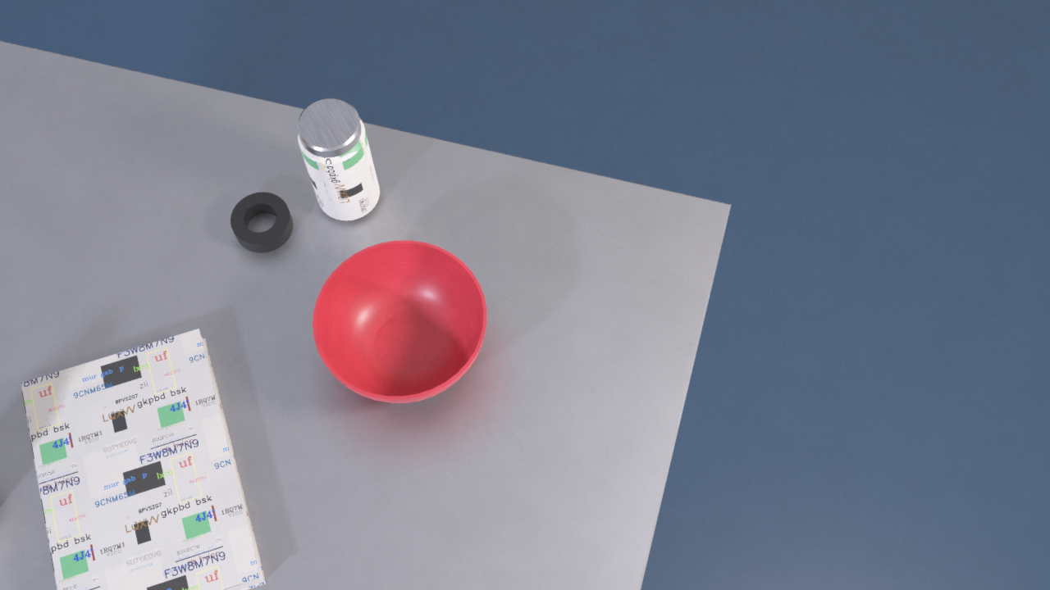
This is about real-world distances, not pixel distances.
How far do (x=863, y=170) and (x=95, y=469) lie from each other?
1.570 m

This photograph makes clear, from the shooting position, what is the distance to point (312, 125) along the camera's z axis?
3.827ft

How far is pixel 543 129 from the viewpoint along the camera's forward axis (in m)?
2.358

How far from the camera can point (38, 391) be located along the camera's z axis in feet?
3.874

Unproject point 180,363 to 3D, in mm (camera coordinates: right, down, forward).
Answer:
(-317, 63, 1190)

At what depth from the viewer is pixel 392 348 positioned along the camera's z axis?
3.982 feet

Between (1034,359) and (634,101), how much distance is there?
2.719 ft

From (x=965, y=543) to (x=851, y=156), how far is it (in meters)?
0.713

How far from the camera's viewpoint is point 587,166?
2323mm

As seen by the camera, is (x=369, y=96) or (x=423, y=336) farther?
(x=369, y=96)

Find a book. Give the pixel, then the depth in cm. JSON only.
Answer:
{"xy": [140, 473], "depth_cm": 114.6}

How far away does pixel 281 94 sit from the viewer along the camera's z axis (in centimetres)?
240.2

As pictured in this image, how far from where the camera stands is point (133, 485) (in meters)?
1.141

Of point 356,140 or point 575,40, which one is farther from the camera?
point 575,40

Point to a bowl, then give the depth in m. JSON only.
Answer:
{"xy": [399, 321], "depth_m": 1.225}

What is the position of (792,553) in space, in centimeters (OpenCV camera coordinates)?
(41.9, 40.5, 201.8)

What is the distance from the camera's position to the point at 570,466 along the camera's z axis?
1165 mm

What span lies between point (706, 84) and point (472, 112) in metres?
0.436

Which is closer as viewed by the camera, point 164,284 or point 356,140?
point 356,140
